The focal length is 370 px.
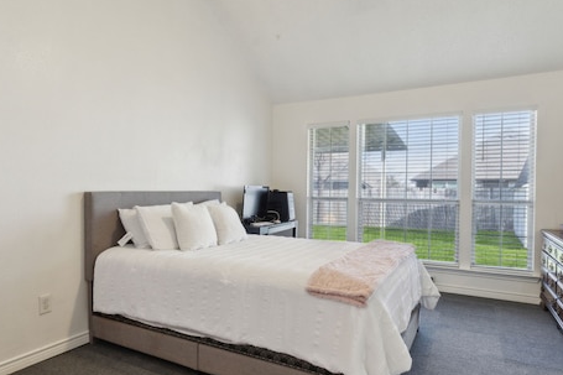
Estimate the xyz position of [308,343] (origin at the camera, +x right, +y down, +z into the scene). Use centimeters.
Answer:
(13, 78, 187)

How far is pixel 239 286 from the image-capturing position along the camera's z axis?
6.90ft

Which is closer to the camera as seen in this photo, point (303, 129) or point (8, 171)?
point (8, 171)

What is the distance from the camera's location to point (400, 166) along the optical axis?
15.6 feet

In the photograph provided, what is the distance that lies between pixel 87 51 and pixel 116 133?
0.64m

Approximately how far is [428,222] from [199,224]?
297 centimetres

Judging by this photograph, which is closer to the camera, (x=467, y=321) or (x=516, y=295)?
(x=467, y=321)

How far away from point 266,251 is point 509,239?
9.92 feet

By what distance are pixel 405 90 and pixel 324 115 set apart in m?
1.05

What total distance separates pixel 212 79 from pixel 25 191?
7.61ft

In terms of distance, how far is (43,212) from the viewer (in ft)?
8.00

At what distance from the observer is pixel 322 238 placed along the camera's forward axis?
204 inches

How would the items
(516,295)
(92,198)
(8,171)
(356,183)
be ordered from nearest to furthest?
(8,171)
(92,198)
(516,295)
(356,183)

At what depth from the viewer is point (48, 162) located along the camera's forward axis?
2457 millimetres

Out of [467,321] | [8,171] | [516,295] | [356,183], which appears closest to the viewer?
[8,171]

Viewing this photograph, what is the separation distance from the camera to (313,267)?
85.5 inches

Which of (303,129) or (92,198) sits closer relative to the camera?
(92,198)

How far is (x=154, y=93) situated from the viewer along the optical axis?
3318mm

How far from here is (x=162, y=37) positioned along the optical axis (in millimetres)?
3411

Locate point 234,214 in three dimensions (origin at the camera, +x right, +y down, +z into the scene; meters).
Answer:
(-0.44, 0.25, 3.45)

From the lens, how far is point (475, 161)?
4.37 metres

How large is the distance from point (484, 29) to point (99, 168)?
369cm

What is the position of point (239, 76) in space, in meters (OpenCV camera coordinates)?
(-0.53, -1.37, 4.57)
